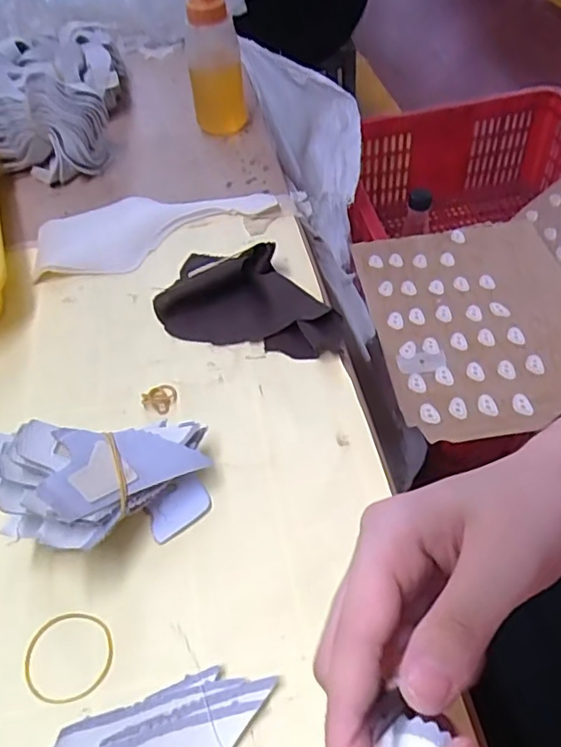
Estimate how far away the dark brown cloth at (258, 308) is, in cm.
41.0
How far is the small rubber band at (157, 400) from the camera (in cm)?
36.9
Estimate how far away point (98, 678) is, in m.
0.27
